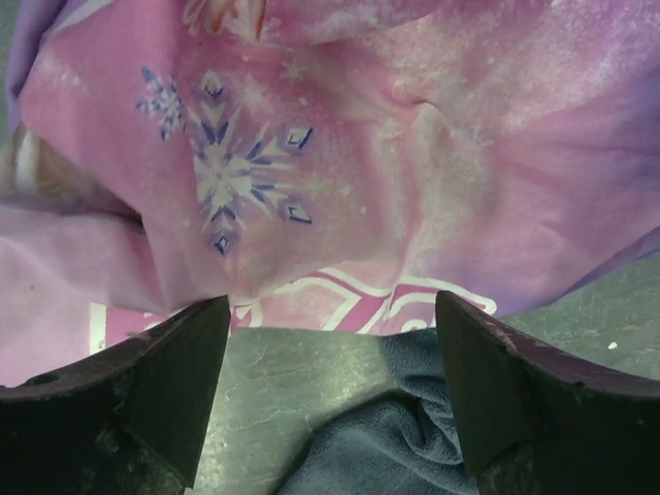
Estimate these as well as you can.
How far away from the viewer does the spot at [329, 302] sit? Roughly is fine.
approximately 19 centimeters

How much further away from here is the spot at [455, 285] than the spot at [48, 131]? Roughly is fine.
approximately 10 centimeters

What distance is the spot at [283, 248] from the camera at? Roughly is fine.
approximately 15 centimeters

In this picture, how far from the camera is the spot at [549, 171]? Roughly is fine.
approximately 17 centimeters

